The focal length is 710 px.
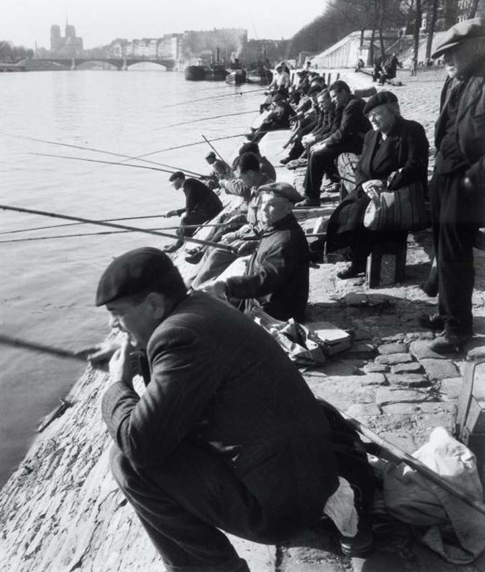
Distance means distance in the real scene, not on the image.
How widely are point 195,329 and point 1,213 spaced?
16.3m

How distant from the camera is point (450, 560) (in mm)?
2658

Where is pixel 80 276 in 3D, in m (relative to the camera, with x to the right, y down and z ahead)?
(-2.67, -0.16, 11.76)

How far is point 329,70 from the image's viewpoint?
145 ft

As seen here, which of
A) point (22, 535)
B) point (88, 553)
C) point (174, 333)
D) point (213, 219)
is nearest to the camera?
point (174, 333)

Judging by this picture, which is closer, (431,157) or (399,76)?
(431,157)

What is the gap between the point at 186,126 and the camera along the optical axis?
113 feet

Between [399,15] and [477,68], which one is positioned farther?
[399,15]

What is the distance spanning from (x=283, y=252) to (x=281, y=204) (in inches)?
12.8

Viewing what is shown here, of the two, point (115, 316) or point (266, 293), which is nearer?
point (115, 316)

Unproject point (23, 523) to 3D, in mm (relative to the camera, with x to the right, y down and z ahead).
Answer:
(-1375, 1491, 4473)

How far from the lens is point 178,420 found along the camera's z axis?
2.19 metres

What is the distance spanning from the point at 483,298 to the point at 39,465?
3.55 meters

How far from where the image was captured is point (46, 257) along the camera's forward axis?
42.3 feet

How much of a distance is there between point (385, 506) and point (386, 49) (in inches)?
2230

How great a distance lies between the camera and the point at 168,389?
7.04ft

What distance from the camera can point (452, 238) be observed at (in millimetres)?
4242

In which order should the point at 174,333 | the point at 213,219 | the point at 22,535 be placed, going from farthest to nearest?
the point at 213,219 → the point at 22,535 → the point at 174,333

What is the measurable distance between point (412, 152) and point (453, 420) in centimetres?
252

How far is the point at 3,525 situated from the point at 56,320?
5.05 meters

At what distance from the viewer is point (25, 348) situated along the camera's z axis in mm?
8586

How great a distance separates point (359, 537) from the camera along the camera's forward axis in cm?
268

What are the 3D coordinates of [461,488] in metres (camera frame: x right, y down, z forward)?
(0.86, 0.79, 2.79)
